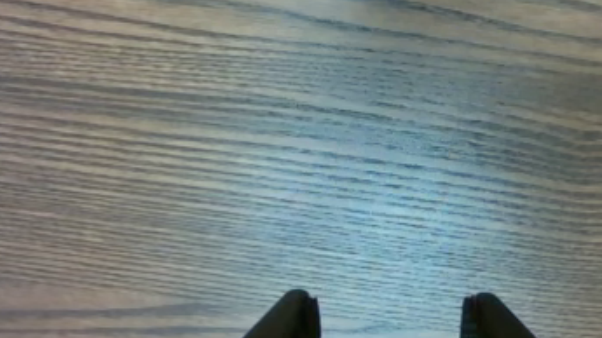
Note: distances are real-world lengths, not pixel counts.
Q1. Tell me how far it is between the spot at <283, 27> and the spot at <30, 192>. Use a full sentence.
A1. In the real scene, the spot at <283, 27> and the spot at <30, 192> are separated by 0.120 m, point to point.

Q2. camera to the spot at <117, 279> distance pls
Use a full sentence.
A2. The depth of the spot at <117, 279> is 0.242 m.

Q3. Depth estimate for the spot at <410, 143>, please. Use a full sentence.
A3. The spot at <410, 143> lies at roughly 0.184 m from the camera.

